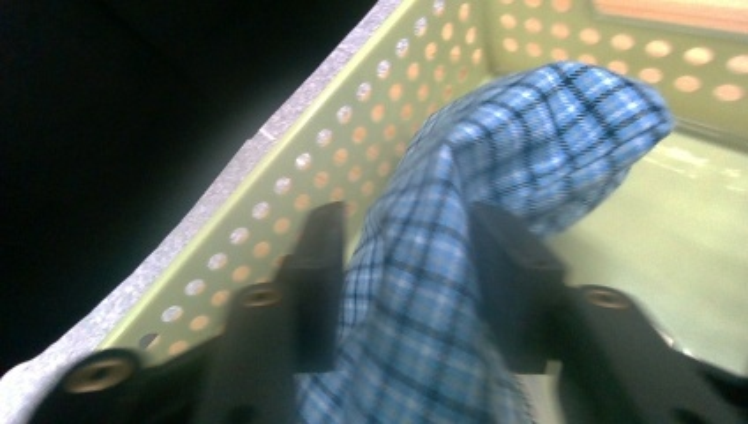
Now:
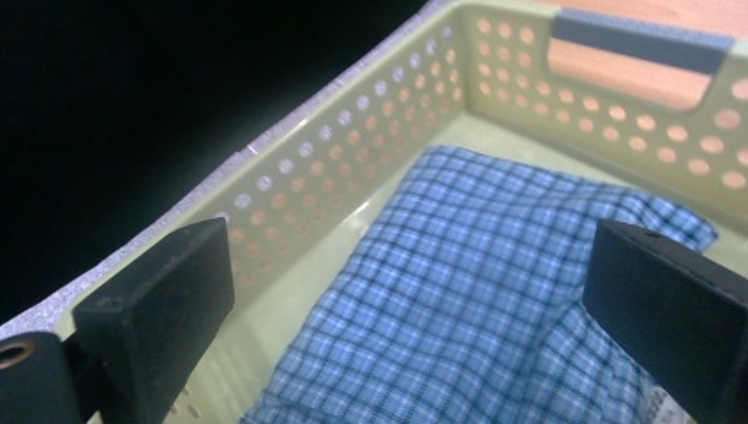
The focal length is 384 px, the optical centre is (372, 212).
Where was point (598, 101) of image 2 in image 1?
[669, 43]
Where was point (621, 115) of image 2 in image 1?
[704, 58]
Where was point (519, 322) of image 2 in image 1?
hidden
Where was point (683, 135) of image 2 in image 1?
out of view
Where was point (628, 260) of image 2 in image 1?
on the gripper
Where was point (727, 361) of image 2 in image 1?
on the gripper
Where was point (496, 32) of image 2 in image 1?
out of view
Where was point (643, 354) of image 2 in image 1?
on the gripper
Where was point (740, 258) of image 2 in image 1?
out of view
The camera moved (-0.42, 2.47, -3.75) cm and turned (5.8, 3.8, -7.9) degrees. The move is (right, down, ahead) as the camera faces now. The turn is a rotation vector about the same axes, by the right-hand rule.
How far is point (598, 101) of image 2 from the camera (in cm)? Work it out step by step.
Match in image 1: (669, 43)
Lens distortion: small
With the camera's turn undone = (669, 43) rotated by (-5.8, -3.8, 7.9) degrees = (638, 131)
Shift in x = 638 - 598 = 40 px
Pixels from centre = 638 - 372 = 266 px
Depth = (focal length * move right - pixels from centre * move ahead) / shift = (384 * (-0.42) - 266 * (-3.75)) / 40 = (-161.28 - (-997.5)) / 40 = 836.22 / 40 = 20.9 cm
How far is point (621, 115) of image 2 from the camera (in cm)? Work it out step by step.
Match in image 1: (704, 58)
Lens distortion: small
With the camera's turn undone = (704, 58) rotated by (-5.8, -3.8, 7.9) degrees = (667, 149)
Shift in x = 667 - 621 = 46 px
Pixels from centre = 667 - 372 = 295 px
Depth = (focal length * move right - pixels from centre * move ahead) / shift = (384 * (-0.42) - 295 * (-3.75)) / 46 = (-161.28 - (-1106.25)) / 46 = 944.97 / 46 = 20.5 cm
